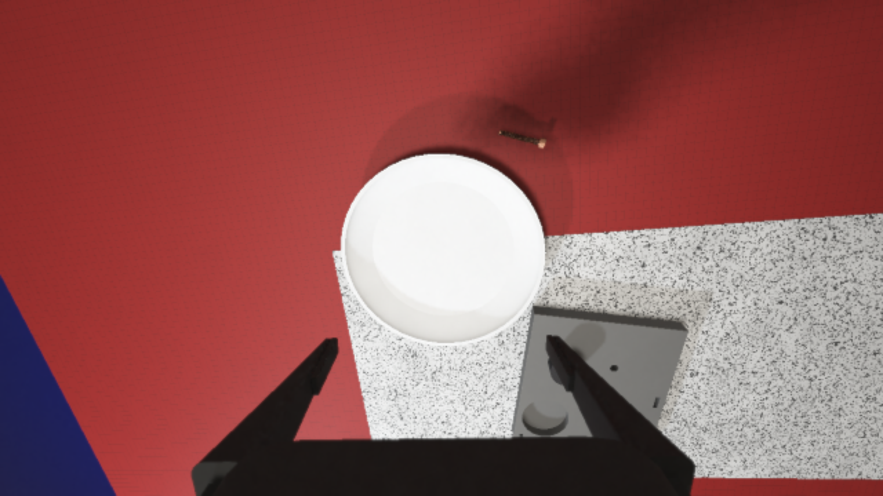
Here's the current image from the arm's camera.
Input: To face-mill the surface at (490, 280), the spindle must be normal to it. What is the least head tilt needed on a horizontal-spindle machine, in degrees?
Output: 90 deg
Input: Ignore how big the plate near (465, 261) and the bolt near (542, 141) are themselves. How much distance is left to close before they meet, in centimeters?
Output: 3.2 centimeters
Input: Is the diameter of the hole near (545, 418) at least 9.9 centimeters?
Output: no
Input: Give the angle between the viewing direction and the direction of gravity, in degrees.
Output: 20 deg
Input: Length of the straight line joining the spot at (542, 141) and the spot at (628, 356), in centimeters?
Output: 24.4 centimeters
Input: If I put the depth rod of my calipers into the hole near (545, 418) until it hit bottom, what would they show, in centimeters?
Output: 1.1 centimeters
